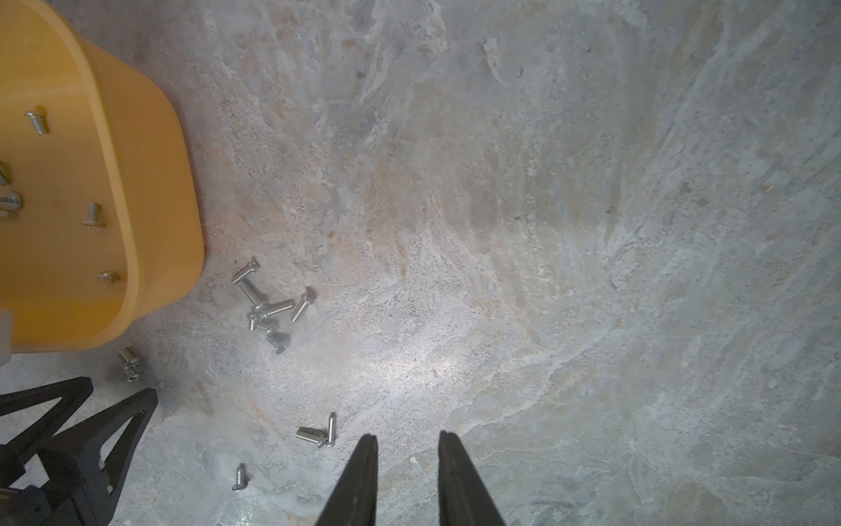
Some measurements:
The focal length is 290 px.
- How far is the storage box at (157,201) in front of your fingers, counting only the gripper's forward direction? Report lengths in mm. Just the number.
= 104
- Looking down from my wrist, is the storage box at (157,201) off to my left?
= Yes
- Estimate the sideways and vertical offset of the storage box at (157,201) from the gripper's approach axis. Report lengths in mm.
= 143 left / 50 up
